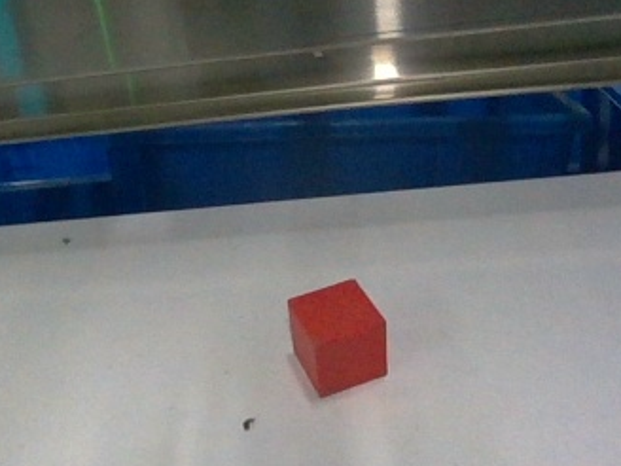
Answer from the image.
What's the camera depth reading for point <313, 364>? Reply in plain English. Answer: The camera sees point <313, 364> at a depth of 345 mm.
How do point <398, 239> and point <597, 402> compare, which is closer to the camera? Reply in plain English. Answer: In this photo, of point <398, 239> and point <597, 402>, the one closer to the camera is point <597, 402>.
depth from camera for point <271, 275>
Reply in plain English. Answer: Looking through the camera, point <271, 275> is about 431 mm away.
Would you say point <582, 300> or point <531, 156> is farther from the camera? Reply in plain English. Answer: Of point <582, 300> and point <531, 156>, the one sitting further away is point <531, 156>.
